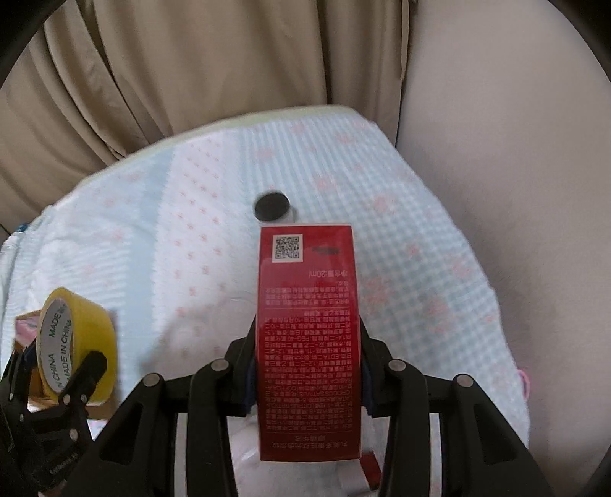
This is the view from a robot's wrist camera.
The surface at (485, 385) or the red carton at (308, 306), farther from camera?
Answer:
The surface at (485, 385)
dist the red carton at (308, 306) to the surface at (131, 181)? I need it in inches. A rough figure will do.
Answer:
About 25 inches
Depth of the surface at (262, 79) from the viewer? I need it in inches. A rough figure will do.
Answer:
About 20 inches
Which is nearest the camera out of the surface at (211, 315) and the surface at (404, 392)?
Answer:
The surface at (404, 392)
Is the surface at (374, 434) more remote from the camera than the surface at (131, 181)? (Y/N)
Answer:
N
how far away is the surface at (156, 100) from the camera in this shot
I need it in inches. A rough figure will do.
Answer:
About 20 inches
